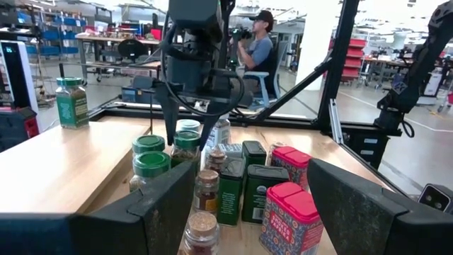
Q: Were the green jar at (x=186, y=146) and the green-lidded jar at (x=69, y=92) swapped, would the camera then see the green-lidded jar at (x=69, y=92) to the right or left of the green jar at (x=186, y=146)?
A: right
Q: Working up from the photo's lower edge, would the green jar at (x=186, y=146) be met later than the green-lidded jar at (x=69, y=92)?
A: no
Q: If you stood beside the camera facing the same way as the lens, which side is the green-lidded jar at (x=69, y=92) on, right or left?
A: left
